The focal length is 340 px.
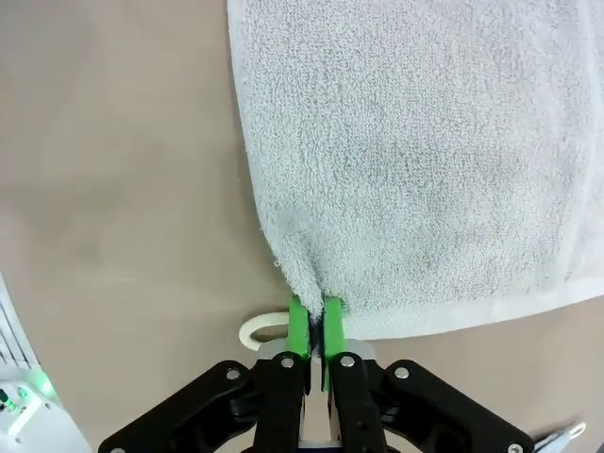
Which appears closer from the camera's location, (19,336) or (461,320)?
(461,320)

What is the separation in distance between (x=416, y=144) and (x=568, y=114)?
0.306 feet

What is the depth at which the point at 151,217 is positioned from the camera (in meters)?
0.141

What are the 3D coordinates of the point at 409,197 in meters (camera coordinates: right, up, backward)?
(0.044, 0.014, -0.139)

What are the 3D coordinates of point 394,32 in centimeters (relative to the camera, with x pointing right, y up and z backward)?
(3.7, 8.1, -12.0)

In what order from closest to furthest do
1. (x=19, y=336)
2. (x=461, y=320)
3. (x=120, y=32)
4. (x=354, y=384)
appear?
(x=354, y=384), (x=120, y=32), (x=461, y=320), (x=19, y=336)

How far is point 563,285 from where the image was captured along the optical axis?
16.4cm

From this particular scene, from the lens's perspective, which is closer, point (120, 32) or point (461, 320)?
point (120, 32)

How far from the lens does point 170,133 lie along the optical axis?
130mm

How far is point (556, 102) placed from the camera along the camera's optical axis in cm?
12.9

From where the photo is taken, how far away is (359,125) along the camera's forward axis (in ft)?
0.432

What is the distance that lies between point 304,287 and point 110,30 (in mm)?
141

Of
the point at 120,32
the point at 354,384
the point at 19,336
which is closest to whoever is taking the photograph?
the point at 354,384

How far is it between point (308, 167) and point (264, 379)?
0.081m

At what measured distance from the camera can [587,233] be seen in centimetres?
15.4

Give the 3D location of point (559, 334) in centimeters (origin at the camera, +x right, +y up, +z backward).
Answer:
(17.2, -7.0, -17.7)

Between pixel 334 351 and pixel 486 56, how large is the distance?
139 millimetres

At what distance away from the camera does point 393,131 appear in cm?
13.2

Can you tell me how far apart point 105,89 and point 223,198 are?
0.073 metres

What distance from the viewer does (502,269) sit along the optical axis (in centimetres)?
15.4

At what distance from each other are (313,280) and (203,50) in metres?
0.105

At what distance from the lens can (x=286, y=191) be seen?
13.8 centimetres

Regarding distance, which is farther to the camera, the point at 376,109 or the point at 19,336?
the point at 19,336
